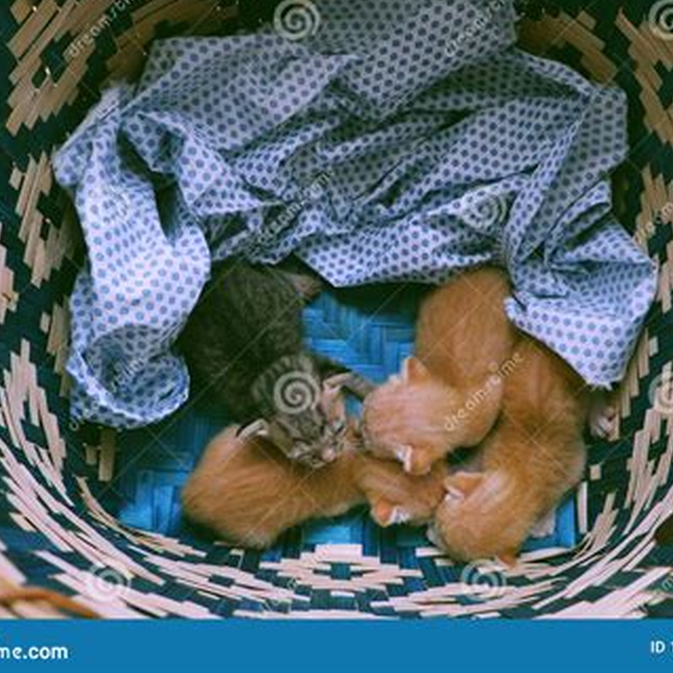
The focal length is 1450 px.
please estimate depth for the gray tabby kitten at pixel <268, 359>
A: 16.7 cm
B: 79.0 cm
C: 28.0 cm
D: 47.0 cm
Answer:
B: 79.0 cm
